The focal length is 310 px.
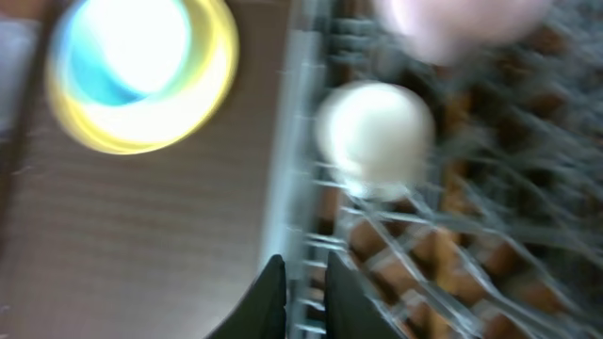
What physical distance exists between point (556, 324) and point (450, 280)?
80 millimetres

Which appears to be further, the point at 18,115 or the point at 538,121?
the point at 18,115

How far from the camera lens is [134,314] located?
0.281 meters

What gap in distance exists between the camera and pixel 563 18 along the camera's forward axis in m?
0.251

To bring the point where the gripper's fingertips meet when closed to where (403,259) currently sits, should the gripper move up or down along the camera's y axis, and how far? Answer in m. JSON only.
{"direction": "down", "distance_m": 0.039}

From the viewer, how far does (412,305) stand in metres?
0.242

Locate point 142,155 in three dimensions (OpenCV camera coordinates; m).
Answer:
(-0.155, -0.012, 0.303)

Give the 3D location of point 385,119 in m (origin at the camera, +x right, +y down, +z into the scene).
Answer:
(0.048, -0.027, 0.169)

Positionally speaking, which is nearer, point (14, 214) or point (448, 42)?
point (448, 42)

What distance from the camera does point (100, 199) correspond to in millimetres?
303

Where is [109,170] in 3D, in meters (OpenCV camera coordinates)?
(-0.190, 0.003, 0.306)

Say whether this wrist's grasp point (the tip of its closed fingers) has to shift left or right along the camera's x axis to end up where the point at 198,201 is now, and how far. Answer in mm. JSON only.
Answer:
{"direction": "left", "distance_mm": 94}

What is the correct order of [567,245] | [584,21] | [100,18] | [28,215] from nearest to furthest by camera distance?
[567,245], [584,21], [100,18], [28,215]

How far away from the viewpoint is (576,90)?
9.46 inches

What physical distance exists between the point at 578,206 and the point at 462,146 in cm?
9.4

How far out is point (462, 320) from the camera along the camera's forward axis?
0.746 ft

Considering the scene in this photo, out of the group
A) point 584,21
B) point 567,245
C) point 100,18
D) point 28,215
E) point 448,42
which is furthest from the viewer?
point 28,215

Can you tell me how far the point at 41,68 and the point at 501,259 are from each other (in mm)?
484

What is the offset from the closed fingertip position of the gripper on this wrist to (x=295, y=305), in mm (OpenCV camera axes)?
(-2, 77, 153)

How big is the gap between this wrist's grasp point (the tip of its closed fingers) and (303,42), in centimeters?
14.8

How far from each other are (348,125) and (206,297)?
205 mm

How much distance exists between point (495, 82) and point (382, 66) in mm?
94

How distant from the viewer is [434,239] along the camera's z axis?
24.0 cm

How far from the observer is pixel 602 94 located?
0.234m

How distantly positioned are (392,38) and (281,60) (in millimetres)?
103

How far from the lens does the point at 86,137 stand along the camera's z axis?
29.5cm
